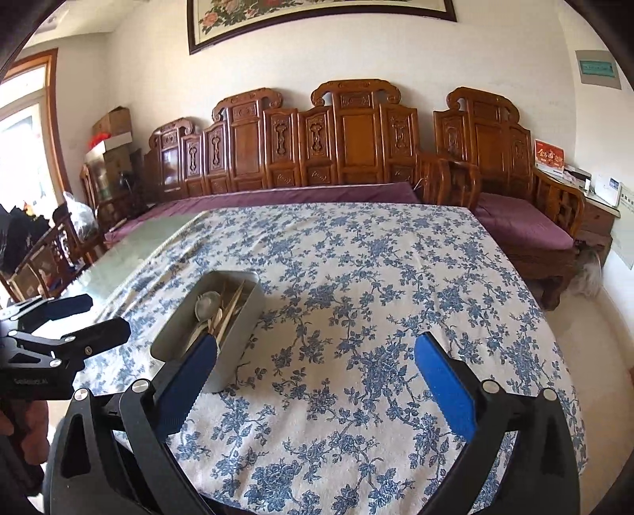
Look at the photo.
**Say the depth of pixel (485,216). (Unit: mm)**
About 808 millimetres

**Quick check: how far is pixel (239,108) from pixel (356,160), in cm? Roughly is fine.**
About 84 centimetres

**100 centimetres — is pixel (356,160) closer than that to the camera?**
No

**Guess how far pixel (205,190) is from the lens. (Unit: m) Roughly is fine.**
About 1.56 metres

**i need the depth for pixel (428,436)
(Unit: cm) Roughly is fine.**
About 20 centimetres

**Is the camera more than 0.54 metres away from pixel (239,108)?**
Yes

